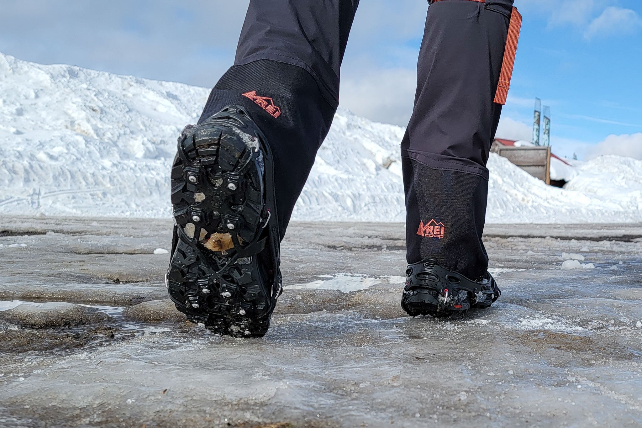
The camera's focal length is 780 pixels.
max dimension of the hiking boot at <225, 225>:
11.3in.
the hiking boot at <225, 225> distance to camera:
39.3in.
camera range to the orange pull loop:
48.4in.
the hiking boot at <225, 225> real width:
5.2in.
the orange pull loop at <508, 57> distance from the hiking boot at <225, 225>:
21.3in.
